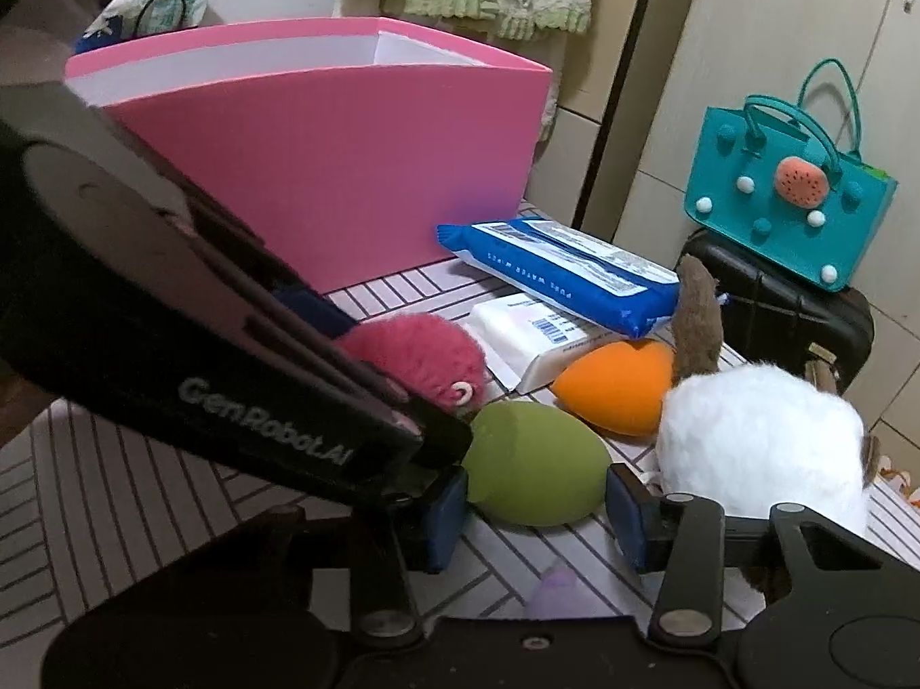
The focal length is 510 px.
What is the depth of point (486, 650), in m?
0.056
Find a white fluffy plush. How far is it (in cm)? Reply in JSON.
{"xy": [751, 440], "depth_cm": 13.1}
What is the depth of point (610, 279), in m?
0.210
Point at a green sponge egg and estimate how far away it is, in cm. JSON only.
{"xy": [536, 464], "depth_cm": 14.5}
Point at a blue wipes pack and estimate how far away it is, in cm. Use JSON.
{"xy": [574, 272], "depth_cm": 20.5}
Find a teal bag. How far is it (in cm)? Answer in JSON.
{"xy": [773, 186], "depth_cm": 64.3}
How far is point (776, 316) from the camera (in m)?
0.693
